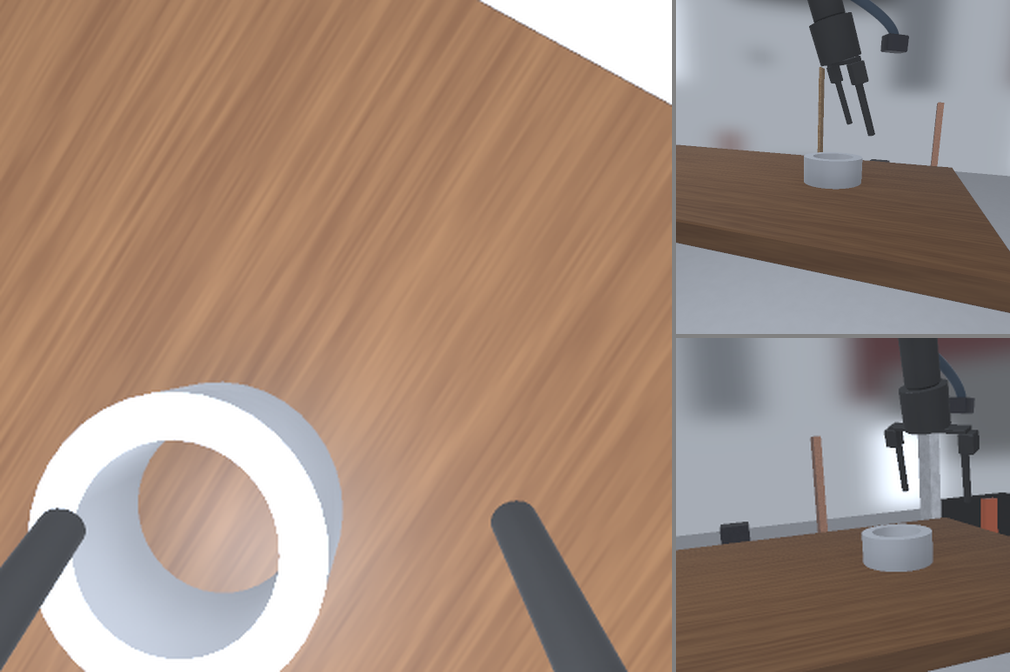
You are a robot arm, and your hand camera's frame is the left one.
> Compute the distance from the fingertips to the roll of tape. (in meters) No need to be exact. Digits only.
0.13
